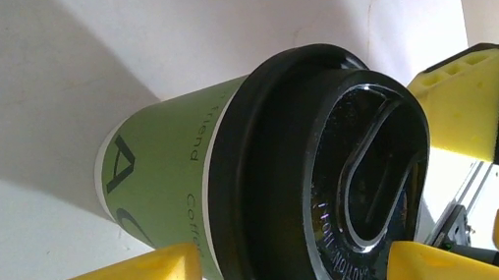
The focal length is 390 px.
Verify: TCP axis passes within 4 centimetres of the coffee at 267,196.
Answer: Yes.
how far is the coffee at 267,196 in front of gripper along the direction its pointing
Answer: Approx. 0.6 centimetres.
